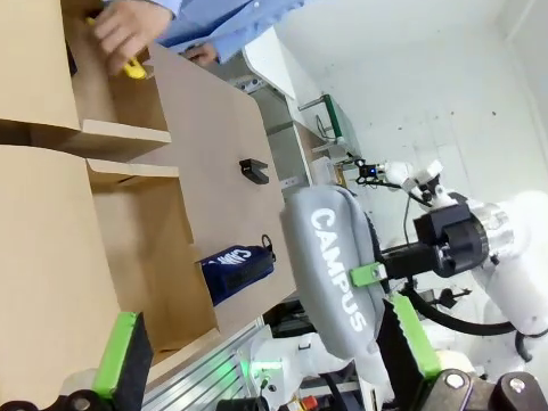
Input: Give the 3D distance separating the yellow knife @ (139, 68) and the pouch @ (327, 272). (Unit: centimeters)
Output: 38.7 cm
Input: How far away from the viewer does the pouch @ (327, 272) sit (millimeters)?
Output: 460 mm
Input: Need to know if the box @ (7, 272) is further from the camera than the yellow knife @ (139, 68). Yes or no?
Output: No
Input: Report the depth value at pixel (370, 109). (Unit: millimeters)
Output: 3543 mm
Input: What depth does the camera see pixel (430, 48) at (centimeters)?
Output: 336.6 cm
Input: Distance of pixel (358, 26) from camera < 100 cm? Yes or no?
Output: No
